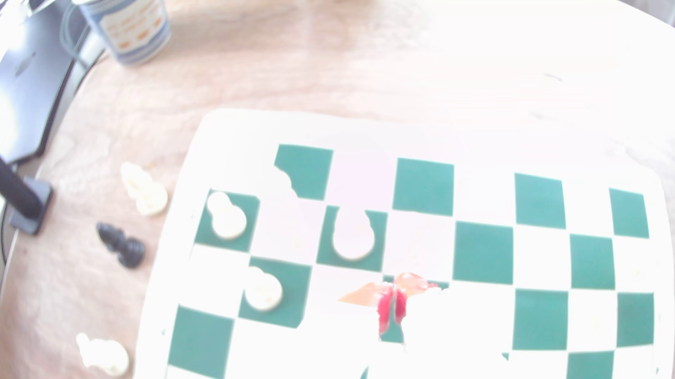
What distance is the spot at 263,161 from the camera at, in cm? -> About 27.0 centimetres
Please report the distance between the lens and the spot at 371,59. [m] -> About 0.310 metres
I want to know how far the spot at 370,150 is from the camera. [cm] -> About 27.1 centimetres
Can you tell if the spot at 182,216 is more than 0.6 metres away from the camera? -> No
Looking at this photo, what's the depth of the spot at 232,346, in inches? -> About 8.5 inches
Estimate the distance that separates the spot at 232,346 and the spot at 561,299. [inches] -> About 7.4 inches
